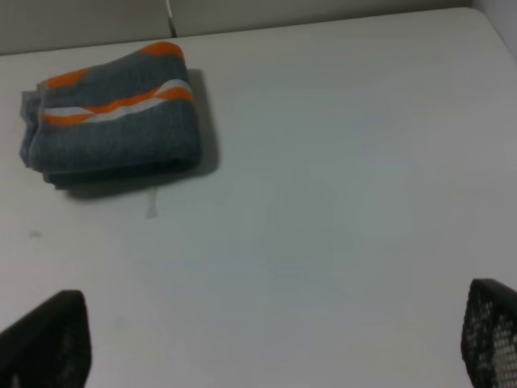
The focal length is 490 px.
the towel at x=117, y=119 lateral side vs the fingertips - Left.
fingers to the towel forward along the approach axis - 39.9 cm.
